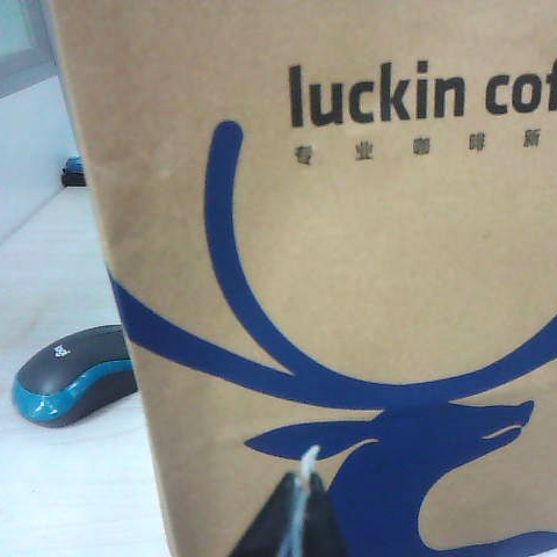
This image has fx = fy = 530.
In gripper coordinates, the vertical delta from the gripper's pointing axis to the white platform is 16.3 cm down.
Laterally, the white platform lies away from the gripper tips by 14.9 cm to the left.
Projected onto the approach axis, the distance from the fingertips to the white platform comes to 13.0 cm.
